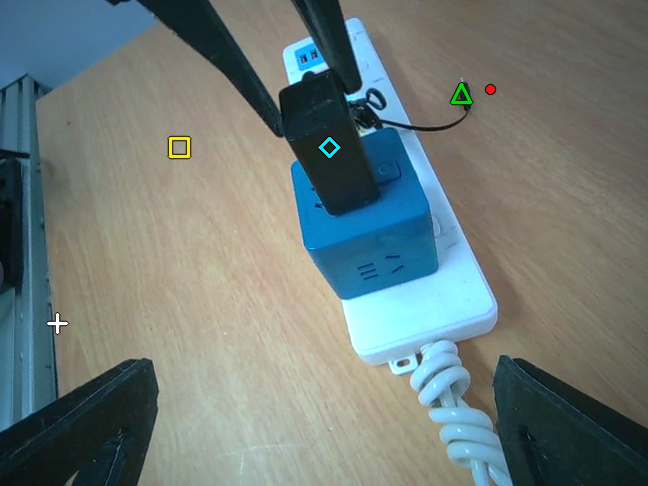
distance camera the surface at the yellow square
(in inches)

It's 15.7 in away.

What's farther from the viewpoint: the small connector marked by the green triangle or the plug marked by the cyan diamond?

I think the small connector.

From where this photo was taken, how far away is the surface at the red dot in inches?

Around 12.2 in.

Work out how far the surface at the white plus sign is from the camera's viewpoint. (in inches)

The surface at the white plus sign sits about 13.1 in away.

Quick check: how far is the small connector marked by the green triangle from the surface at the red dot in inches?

0.9 in

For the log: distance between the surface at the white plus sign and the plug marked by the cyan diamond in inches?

Best guess: 12.2 in.

